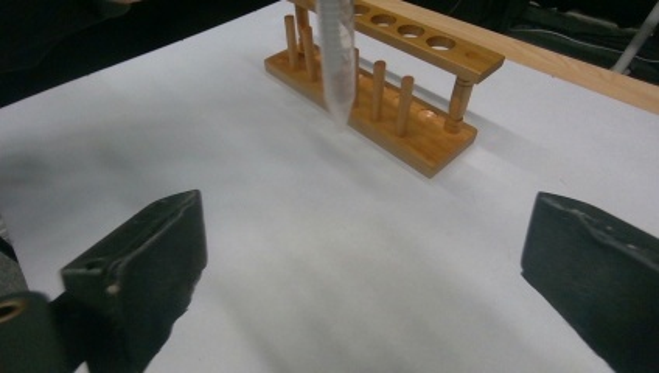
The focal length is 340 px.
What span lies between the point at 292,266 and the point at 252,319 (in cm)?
4.3

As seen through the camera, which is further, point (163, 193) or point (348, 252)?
point (163, 193)

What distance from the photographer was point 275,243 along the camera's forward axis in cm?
25.0

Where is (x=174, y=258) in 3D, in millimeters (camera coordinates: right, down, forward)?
(-33, 16, 72)

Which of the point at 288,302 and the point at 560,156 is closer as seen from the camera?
the point at 288,302

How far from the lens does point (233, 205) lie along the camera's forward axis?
0.902ft

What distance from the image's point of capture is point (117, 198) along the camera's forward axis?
0.28m

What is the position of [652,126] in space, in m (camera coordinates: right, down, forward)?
(0.307, -0.056, 0.319)

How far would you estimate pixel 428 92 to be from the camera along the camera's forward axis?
36.8 cm

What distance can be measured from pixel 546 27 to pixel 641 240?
2.13 m

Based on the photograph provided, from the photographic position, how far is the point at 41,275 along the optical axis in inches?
9.32

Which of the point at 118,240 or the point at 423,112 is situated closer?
the point at 118,240

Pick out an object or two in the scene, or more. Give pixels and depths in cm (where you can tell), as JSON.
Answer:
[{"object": "tube", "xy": [338, 62]}, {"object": "wooden rack", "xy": [404, 117], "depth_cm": 28.2}]

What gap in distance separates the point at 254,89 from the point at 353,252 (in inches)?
9.18

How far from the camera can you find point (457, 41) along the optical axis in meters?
0.26

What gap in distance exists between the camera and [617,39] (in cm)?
161.2

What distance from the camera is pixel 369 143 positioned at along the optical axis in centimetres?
31.7

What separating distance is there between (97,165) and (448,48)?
326mm
